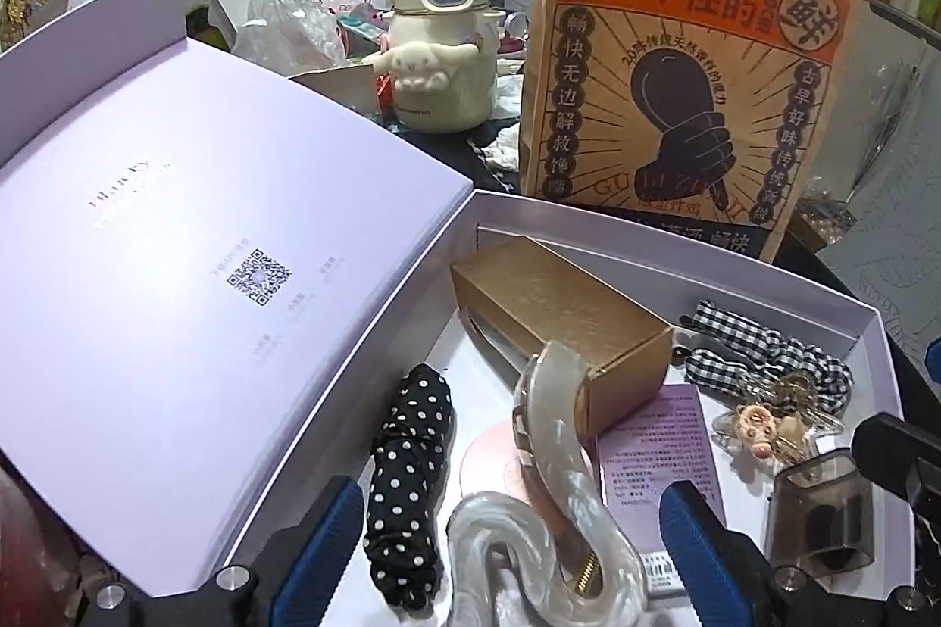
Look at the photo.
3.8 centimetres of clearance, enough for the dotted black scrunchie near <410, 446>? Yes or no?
yes
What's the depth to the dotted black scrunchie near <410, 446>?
The dotted black scrunchie near <410, 446> sits about 17.1 centimetres away.
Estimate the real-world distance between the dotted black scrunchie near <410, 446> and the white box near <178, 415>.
Somewhere around 8.6 centimetres.
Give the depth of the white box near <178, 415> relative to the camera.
12.1 centimetres from the camera.
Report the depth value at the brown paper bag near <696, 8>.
It's about 14.2 centimetres away.
